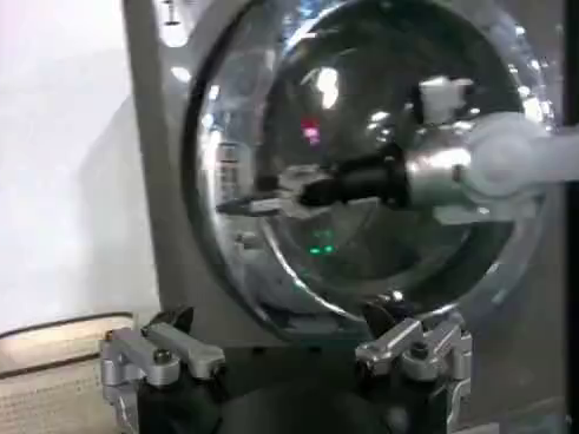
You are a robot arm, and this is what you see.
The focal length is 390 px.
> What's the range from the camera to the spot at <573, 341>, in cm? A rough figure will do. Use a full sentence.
The estimated depth of the spot at <573, 341> from the camera is 74 centimetres.
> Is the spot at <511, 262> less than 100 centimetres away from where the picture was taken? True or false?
True
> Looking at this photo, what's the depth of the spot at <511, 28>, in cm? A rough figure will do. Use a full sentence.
The spot at <511, 28> sits 59 centimetres from the camera.
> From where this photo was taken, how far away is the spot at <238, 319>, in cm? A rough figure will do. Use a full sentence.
The camera is separated from the spot at <238, 319> by 61 centimetres.
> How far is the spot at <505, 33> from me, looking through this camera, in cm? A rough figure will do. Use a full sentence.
The spot at <505, 33> is at a depth of 59 centimetres.
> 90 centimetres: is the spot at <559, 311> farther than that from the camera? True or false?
False
